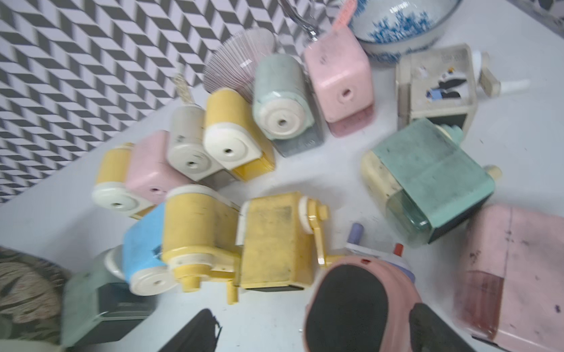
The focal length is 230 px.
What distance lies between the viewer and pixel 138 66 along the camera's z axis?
0.461 meters

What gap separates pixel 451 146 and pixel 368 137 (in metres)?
0.096

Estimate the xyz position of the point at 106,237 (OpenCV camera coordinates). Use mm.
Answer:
(-264, 87, 344)

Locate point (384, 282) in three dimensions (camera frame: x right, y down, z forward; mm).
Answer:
(60, 58, 127)

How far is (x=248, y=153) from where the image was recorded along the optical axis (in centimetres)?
25.3

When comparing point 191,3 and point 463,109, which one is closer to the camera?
point 463,109

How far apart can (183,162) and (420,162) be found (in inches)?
9.15

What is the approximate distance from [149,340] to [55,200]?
388 mm

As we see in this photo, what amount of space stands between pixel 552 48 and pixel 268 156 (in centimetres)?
32.1

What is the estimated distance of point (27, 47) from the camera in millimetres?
406

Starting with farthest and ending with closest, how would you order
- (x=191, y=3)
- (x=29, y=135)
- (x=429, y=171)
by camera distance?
(x=29, y=135) > (x=191, y=3) > (x=429, y=171)

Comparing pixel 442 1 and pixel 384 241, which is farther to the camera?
pixel 442 1

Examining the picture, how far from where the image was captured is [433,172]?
0.546 ft

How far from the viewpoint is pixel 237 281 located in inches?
8.22

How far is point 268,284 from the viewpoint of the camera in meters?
0.178

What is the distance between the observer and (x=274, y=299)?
8.60 inches

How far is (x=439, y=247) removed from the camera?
18.7cm
